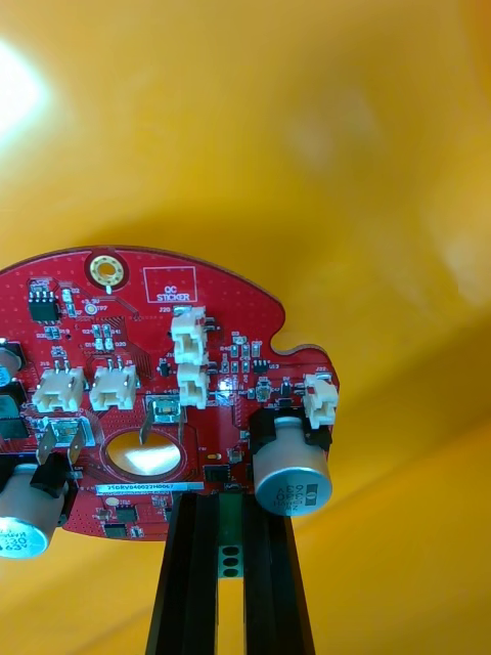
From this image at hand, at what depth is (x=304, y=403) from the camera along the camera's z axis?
3.59 inches

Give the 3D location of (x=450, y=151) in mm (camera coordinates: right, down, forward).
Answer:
(54, -41, 99)

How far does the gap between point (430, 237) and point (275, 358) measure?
0.058m

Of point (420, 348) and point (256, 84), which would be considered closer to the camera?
point (256, 84)

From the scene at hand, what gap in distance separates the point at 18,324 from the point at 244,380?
0.158 ft

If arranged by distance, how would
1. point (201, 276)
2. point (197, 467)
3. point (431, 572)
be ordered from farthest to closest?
point (431, 572), point (197, 467), point (201, 276)

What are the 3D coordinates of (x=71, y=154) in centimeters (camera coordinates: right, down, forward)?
(-3.6, -3.6, 8.8)

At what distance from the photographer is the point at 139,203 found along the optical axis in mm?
95

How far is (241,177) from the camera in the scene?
3.77 inches

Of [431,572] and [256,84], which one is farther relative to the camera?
[431,572]

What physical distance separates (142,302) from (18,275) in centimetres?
2.4

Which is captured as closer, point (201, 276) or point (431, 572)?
point (201, 276)

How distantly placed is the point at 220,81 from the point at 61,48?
32mm

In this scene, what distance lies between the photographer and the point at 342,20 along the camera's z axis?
0.084 m

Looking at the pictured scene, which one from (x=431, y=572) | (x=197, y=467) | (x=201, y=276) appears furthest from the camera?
(x=431, y=572)

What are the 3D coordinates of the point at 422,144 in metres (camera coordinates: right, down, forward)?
(0.046, -0.042, 0.097)

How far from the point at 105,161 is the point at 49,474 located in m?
0.072

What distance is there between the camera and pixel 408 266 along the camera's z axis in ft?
0.368

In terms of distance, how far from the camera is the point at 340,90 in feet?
0.296

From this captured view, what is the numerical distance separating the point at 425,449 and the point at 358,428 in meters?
0.030

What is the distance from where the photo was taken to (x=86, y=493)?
102 mm

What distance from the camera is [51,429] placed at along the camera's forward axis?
0.298 feet

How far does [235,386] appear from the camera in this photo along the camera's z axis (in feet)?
0.295
